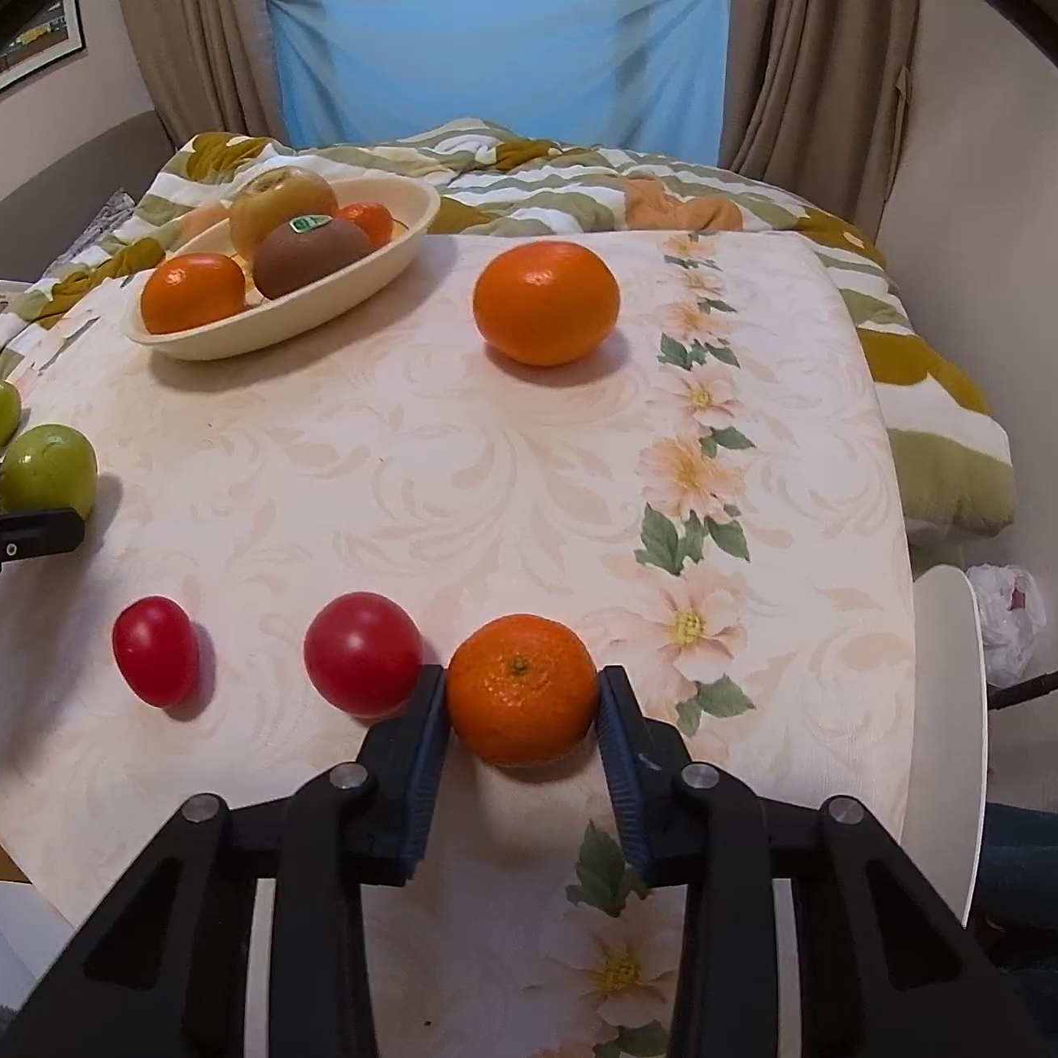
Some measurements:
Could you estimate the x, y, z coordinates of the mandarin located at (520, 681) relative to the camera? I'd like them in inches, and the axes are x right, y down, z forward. 0.0, 1.0, 4.0
